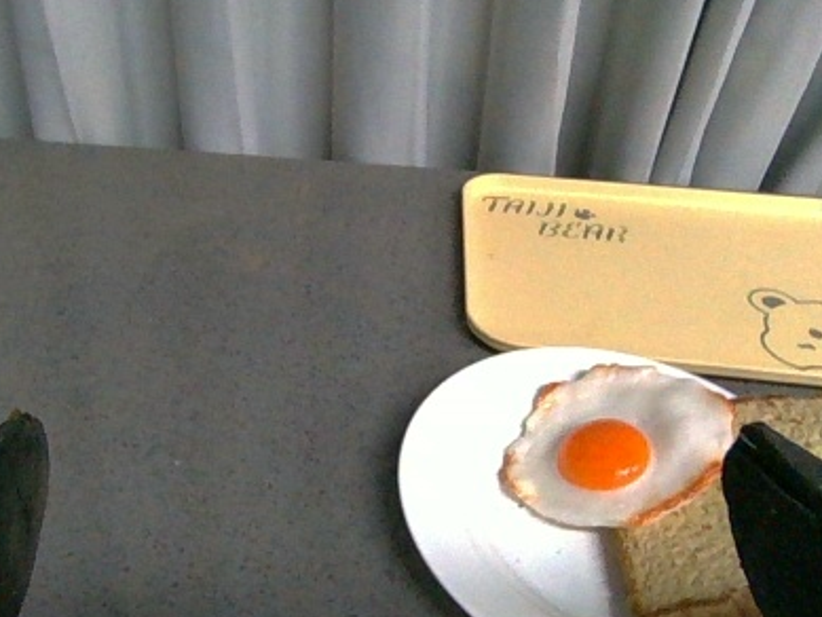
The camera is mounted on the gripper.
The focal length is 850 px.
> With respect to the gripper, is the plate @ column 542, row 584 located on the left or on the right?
From what I can see, right.
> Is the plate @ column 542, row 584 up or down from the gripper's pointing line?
Move the gripper down.
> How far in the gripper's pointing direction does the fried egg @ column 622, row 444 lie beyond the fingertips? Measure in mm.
Close to 219mm.
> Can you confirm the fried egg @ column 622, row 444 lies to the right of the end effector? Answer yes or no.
yes
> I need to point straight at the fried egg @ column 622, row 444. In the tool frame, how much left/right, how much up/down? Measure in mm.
Go 140mm right and 197mm down.
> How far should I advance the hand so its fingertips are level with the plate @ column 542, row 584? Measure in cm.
Approx. 16.5cm.
